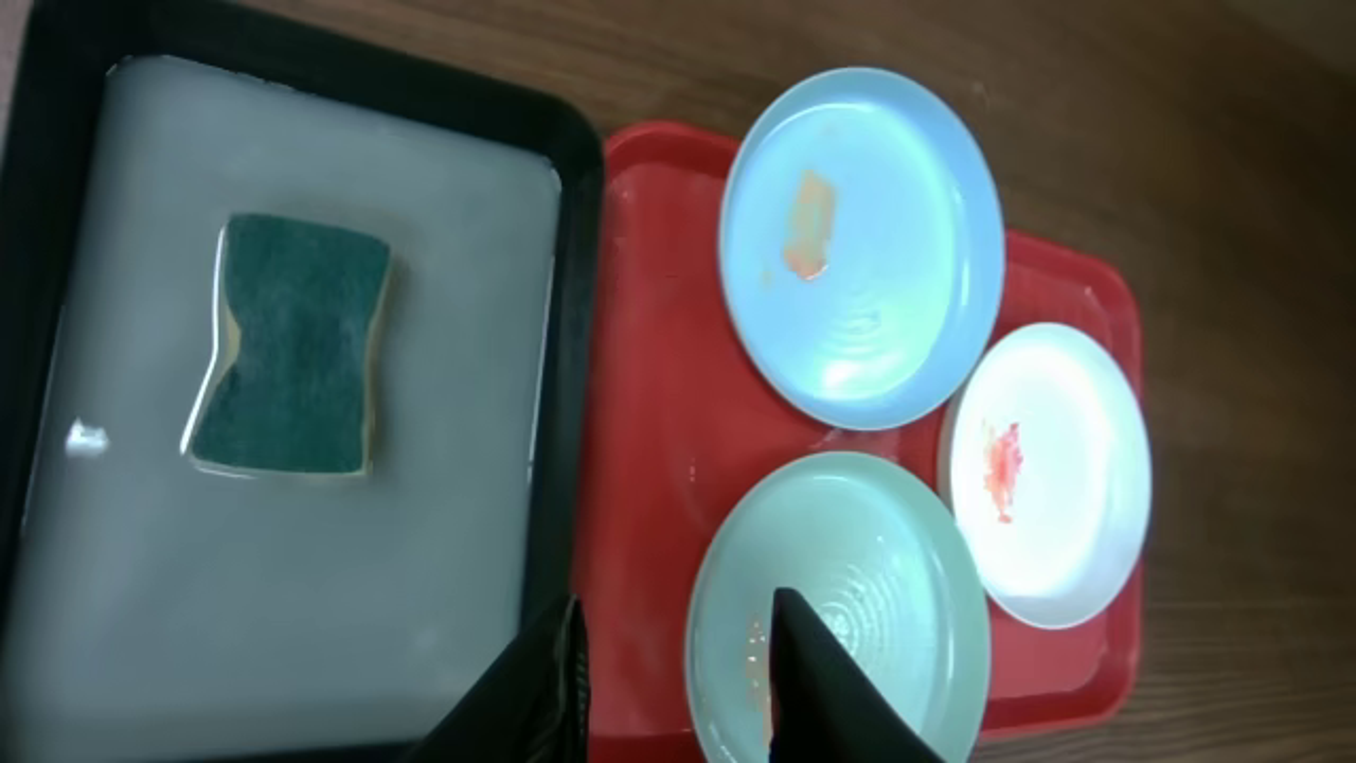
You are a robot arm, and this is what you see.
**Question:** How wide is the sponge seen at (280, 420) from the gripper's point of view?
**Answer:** approx. 5.7 centimeters

